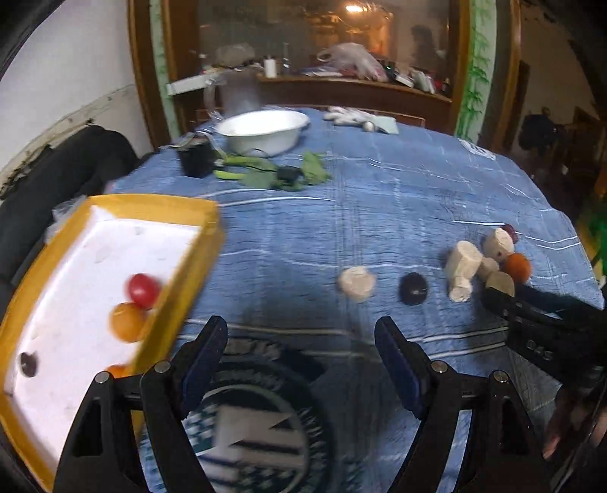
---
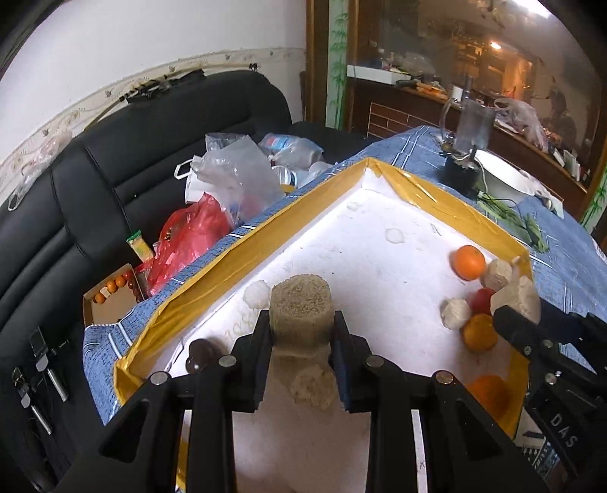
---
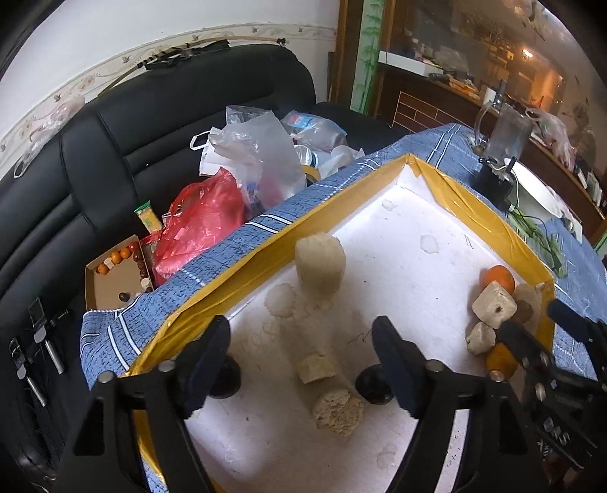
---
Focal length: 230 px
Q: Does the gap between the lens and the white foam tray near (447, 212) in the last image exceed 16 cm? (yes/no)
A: yes
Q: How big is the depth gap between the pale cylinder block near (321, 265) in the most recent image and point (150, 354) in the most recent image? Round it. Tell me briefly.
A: By about 5 cm.
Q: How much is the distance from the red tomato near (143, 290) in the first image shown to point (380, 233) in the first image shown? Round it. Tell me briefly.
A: 21 cm or so.
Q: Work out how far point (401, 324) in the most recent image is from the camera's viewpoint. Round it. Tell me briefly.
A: 15 cm from the camera.
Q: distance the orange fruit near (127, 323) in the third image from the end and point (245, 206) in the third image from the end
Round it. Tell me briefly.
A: Around 17 cm, point to point.
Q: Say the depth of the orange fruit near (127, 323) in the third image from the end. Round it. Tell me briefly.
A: Maybe 13 cm.
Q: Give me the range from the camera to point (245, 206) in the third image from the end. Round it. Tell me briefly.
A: I'd say 25 cm.
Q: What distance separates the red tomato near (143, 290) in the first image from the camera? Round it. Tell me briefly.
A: Estimated at 15 cm.
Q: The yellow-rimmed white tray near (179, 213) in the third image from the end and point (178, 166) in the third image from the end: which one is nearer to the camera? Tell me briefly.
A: The yellow-rimmed white tray near (179, 213) in the third image from the end sits closer.
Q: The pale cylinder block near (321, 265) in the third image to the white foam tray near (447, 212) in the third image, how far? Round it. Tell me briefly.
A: Estimated: 18 cm.
